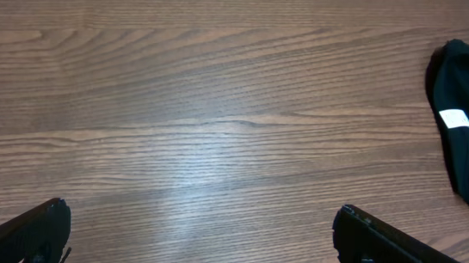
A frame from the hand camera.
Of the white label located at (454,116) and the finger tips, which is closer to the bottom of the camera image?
The finger tips are closer to the bottom edge than the white label located at (454,116).
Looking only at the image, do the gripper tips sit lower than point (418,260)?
No.
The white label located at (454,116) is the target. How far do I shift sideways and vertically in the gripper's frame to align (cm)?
You'd move 33.1 centimetres right and 8.9 centimetres down.
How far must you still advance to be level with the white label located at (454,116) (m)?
0.258 metres forward.
